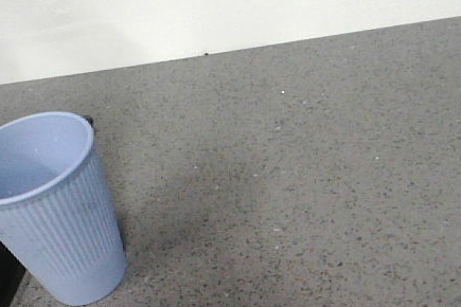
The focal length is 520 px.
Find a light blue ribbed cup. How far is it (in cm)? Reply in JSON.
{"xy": [16, 184], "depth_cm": 33.1}
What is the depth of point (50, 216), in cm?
27.4
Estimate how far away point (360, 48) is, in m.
0.487
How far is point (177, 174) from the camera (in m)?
0.421
